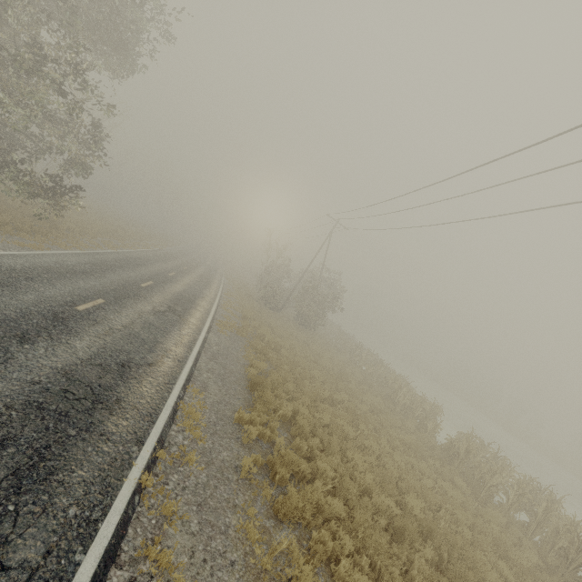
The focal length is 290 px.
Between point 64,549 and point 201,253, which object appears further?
point 201,253

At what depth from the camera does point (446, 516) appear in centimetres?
805

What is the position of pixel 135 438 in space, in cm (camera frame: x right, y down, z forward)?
(-287, 274, 539)

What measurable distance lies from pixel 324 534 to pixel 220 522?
2034 mm

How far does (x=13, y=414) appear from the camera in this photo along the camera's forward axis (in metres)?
4.49

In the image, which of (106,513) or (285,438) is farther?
(285,438)

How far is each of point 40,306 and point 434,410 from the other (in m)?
20.4

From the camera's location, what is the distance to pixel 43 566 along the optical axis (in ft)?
10.2

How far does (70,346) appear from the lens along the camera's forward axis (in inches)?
267

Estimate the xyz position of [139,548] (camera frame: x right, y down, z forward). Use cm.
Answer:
(-202, 344, 389)

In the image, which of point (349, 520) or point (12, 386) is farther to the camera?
point (349, 520)

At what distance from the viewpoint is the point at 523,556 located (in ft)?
29.4

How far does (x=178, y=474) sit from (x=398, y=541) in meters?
5.36

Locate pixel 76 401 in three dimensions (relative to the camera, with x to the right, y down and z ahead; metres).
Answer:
(-3.98, 2.05, 5.41)

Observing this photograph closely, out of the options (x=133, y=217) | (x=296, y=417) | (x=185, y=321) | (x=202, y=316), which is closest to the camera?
(x=296, y=417)

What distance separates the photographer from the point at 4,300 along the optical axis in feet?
23.5

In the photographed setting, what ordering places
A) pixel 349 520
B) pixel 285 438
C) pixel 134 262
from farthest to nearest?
pixel 134 262 > pixel 285 438 > pixel 349 520

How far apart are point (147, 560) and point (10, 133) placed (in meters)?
20.7

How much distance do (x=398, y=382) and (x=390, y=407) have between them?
305cm

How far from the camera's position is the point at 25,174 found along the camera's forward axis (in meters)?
13.0

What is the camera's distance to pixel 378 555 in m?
5.91

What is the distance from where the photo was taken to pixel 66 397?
536 cm

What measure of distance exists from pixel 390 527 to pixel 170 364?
715 cm
